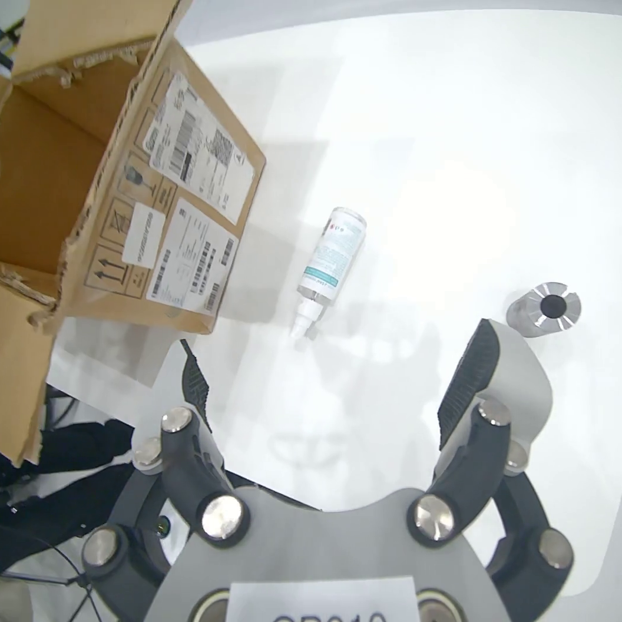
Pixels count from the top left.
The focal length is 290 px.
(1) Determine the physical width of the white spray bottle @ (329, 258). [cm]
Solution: around 4.1 cm
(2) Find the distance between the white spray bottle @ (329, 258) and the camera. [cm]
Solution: around 27.8 cm
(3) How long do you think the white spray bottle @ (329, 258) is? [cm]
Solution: around 14.3 cm
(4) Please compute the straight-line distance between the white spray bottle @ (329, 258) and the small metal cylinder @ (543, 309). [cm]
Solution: around 18.5 cm
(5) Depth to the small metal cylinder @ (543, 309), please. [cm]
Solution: around 21.0 cm
